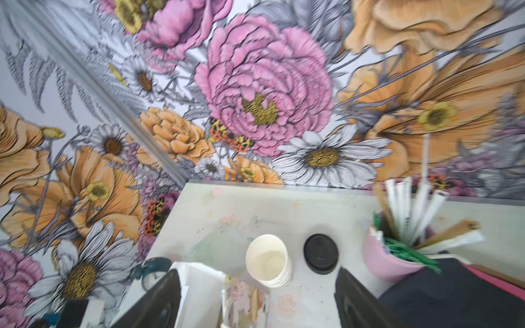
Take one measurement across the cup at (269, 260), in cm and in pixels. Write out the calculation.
Actual size ≈ 10.0 cm
Edge pixels: (246, 268), (288, 255)
Size in pixels = √((288 − 246)² + (268 − 255)²) = 44 px
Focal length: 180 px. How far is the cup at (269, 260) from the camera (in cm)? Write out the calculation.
Distance from the camera = focal length × actual size / size in pixels = 180 × 10.0 / 44 = 40.9 cm
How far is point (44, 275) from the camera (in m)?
0.477
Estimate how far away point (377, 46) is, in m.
0.315
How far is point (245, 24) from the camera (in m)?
0.349
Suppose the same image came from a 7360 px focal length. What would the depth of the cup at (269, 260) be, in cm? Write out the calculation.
Distance from the camera = focal length × actual size / size in pixels = 7360 × 10.0 / 44 = 1672.7 cm
